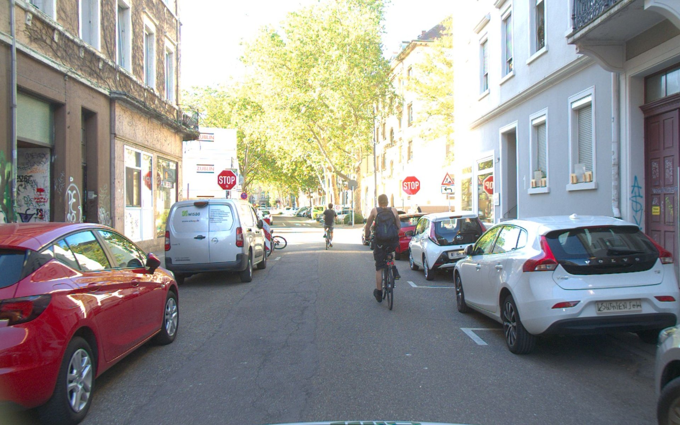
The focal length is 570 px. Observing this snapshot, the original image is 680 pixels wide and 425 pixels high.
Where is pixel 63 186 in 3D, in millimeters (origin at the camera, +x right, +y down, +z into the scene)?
(-6558, -502, 13315)

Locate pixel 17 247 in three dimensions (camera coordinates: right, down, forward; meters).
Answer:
(-2.34, 0.26, 4.09)

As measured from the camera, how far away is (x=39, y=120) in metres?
12.6

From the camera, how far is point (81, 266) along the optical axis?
4.64m

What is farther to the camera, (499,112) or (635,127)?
(499,112)

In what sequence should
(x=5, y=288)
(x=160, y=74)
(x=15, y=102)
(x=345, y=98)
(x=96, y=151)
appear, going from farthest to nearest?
(x=345, y=98)
(x=160, y=74)
(x=96, y=151)
(x=15, y=102)
(x=5, y=288)

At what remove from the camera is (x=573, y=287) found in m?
5.58

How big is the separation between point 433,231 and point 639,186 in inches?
169

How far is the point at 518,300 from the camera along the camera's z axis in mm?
6171

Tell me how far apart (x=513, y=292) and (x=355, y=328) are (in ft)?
6.85

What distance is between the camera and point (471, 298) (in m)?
8.36

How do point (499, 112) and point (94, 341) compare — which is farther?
point (499, 112)

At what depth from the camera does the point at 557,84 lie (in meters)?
14.4

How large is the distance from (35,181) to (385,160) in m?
51.3

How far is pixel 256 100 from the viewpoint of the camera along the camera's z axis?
176 feet

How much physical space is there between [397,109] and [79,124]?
44477mm

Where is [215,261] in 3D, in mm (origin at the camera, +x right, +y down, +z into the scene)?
(-2763, 1060, 12126)

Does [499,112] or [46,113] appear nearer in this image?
[46,113]

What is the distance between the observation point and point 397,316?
8.48m

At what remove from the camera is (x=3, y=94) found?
10.7 metres

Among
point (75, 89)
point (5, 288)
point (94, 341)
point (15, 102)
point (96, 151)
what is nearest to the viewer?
point (5, 288)

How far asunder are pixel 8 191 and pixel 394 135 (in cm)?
4863

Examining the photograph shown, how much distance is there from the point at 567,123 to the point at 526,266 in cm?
882
